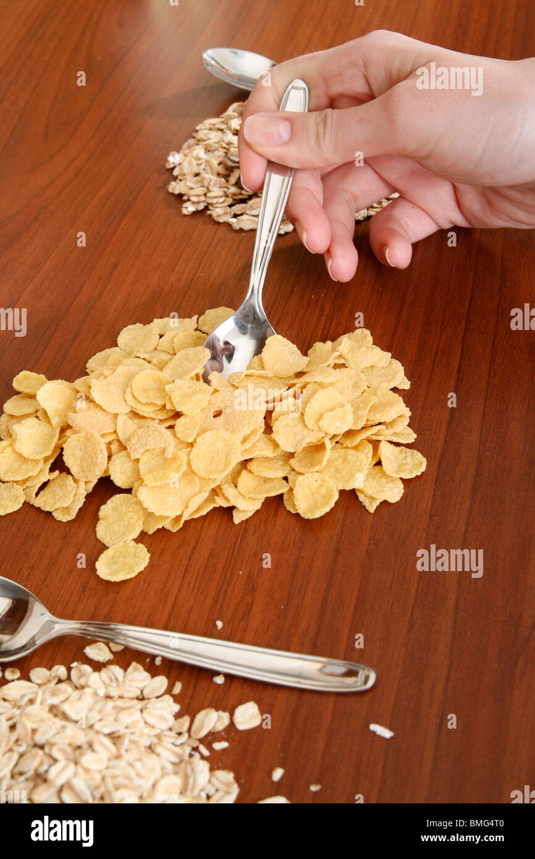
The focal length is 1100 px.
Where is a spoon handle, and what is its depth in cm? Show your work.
Position in the image: (232, 657)
Opposite edges: (57, 623), (371, 683)
Apparent span = √((371 − 57)² + (683 − 623)²) = 320 px
True span ≈ 11.1 cm
Distance = focal length × true span / apparent span = 1100 × 11.1 / 320 = 38.2 cm
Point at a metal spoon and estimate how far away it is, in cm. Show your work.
Position in the image: (251, 310)
Opposite edges: (226, 377), (303, 83)
Apparent span = √((303 − 226)² + (377 − 83)²) = 304 px
True span ≈ 13.0 cm
Distance = focal length × true span / apparent span = 1100 × 13.0 / 304 = 47.0 cm
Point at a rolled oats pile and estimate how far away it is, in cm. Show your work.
Position in the image: (222, 175)
Opposite edges: (171, 153), (363, 220)
Apparent span = √((363 − 171)² + (220 − 153)²) = 203 px
True span ≈ 10.0 cm
Distance = focal length × true span / apparent span = 1100 × 10.0 / 203 = 54.2 cm
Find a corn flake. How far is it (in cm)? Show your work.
Position in the image: (122, 561)
Opposite edges: (96, 571), (147, 550)
Apparent span = √((147 − 96)² + (571 − 550)²) = 55 px
True span ≈ 2.0 cm
Distance = focal length × true span / apparent span = 1100 × 2.0 / 55 = 40.0 cm
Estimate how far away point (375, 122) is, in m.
0.460
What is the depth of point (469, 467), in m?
0.432
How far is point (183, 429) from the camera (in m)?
0.430
